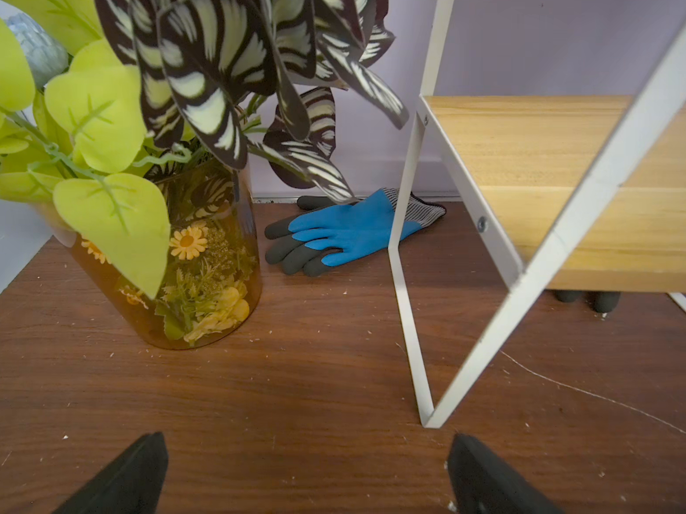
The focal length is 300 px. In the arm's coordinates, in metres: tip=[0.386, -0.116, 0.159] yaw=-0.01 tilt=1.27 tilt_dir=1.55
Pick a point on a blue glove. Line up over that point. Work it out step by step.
Blue glove: at (349, 229)
Where the gripper would land: below the picture
Gap right in the picture ≈ 0.060 m
Gap up in the picture ≈ 0.256 m
Picture right, in the arm's axes = (cos(yaw), sin(yaw)) = (cos(-0.01), sin(-0.01)) = (1.000, -0.010)
Picture up, in the arm's axes = (-sin(yaw), cos(yaw)) = (0.010, 1.000)
Move = gap right · picture right + gap up · picture up = 0.060 · (1.000, -0.010) + 0.256 · (0.010, 1.000) = (0.063, 0.255) m
New position = tip + move = (0.386, -0.116) + (0.063, 0.255) = (0.449, 0.139) m
Length of the move = √(0.063² + 0.255²) = 0.263 m
Lined up to begin with (within 0.02 m)? 0.263 ≥ 0.02, so no
